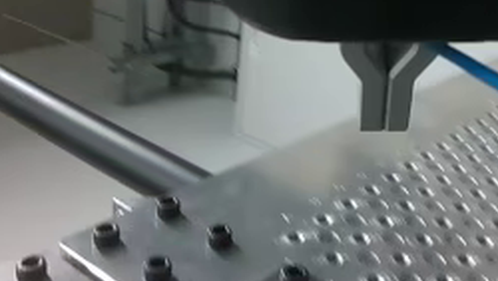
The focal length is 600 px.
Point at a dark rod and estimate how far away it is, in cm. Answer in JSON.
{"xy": [122, 154], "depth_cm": 36.5}
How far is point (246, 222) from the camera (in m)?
0.258
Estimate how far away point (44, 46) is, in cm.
248.9
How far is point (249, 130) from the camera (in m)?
1.858
